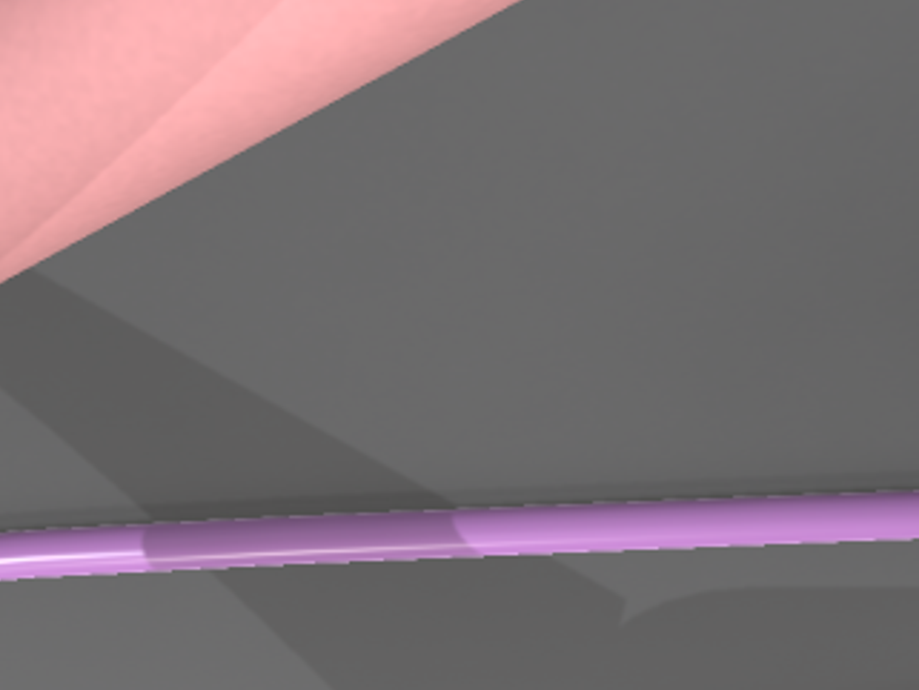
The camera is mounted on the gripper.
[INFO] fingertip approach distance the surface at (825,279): 2.5 cm.
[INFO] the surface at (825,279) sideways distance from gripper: 3.2 cm right.
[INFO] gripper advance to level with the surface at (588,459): 2.7 cm.
